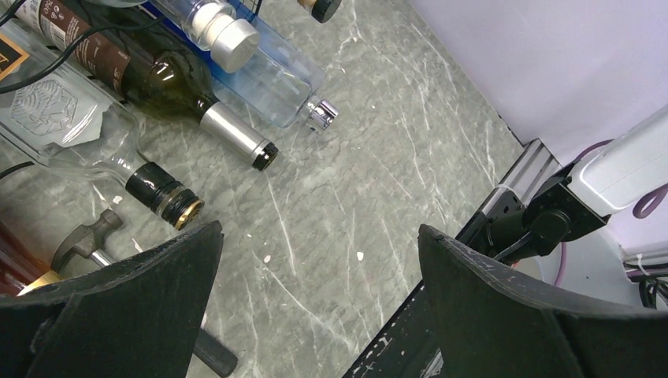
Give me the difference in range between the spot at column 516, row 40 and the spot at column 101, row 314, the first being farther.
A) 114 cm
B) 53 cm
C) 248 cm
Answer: B
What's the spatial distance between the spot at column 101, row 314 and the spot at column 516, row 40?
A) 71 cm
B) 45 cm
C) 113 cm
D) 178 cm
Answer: A
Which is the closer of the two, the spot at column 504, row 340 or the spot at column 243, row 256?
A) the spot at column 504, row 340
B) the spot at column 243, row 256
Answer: A
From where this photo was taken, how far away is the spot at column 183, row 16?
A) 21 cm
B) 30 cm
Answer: A
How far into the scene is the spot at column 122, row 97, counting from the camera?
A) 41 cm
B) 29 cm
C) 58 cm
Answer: B
